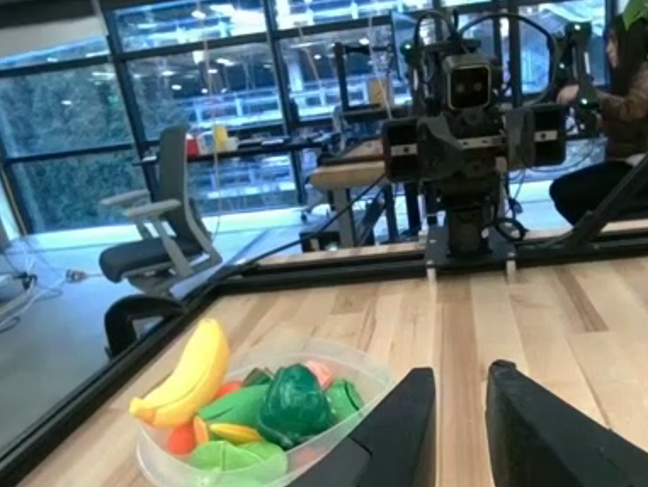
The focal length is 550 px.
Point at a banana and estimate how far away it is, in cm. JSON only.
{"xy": [167, 407], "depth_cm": 38.0}
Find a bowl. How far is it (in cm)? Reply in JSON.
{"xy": [182, 481], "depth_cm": 32.8}
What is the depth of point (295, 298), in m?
0.746
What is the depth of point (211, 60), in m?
4.291
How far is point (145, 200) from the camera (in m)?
3.040
